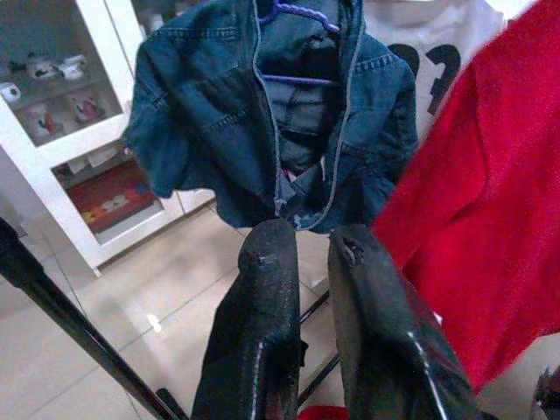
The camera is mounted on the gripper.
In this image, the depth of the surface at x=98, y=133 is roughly 39 inches.
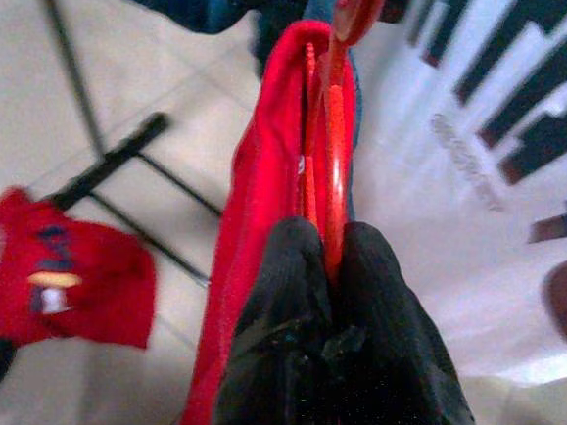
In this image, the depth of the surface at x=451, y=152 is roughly 12 inches.
